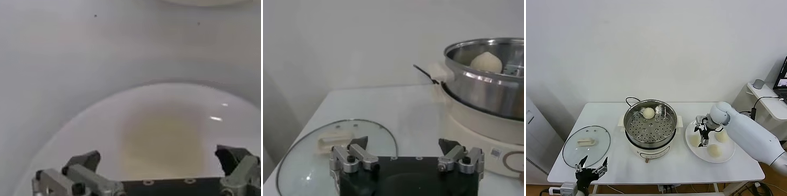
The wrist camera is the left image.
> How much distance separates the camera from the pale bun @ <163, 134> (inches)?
11.1 in.
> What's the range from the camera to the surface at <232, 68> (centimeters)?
About 30.4 cm.
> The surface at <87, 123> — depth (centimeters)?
Maybe 27.0 cm.
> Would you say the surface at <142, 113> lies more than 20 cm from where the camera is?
Yes
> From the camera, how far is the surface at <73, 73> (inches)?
The depth is 11.2 in.
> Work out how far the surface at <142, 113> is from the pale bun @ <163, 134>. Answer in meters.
Roughly 0.030 m.
